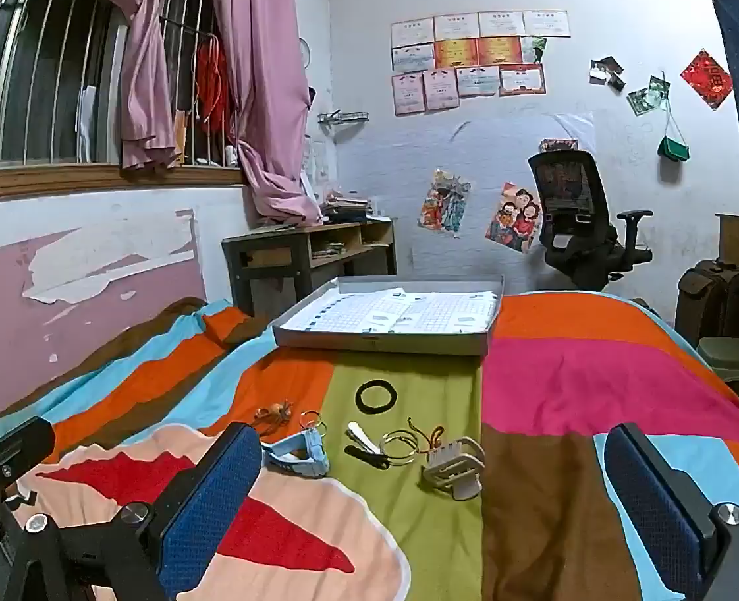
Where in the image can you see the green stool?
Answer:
(732, 362)
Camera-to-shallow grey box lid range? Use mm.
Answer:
approximately 569 mm
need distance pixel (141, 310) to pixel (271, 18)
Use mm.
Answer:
approximately 1457 mm
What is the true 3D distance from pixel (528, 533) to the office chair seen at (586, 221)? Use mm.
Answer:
approximately 1698 mm
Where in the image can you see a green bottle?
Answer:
no green bottle in this image
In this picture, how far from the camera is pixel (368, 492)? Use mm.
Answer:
approximately 386 mm
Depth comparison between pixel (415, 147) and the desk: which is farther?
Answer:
pixel (415, 147)
